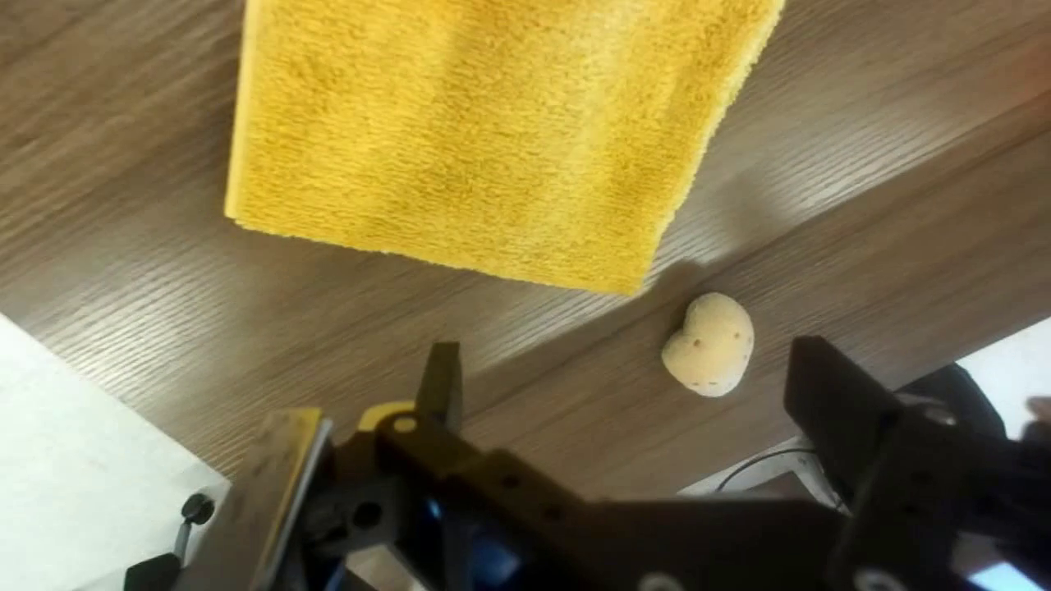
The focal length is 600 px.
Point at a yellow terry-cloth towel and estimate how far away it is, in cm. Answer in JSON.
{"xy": [472, 134], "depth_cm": 24.3}
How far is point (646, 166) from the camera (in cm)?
26.5
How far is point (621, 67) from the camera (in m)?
0.240
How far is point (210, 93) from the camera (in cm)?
22.2
